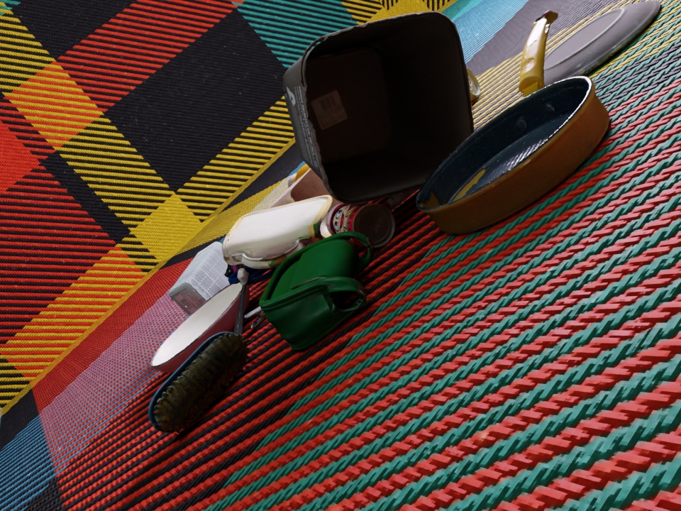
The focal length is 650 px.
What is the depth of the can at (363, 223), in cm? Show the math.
Edge pixels: (327, 214), (395, 230)
Real size across the view: about 8.9 cm
Size in the image = sqrt((395 - 327)^2 + (230 - 214)^2) = 70 px
Depth = focal length * real size / size in the image = 650 * 8.9 / 70 = 82.6 cm
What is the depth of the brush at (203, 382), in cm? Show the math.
Edge pixels: (242, 338), (154, 427)
Real size across the view: about 14.7 cm
Size in the image = sqrt((242 - 154)^2 + (427 - 338)^2) = 125 px
Depth = focal length * real size / size in the image = 650 * 14.7 / 125 = 76.4 cm
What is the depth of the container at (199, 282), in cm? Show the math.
Edge pixels: (168, 294), (222, 252)
Real size across the view: about 12.5 cm
Size in the image = sqrt((222 - 168)^2 + (294 - 252)^2) = 68 px
Depth = focal length * real size / size in the image = 650 * 12.5 / 68 = 119.5 cm
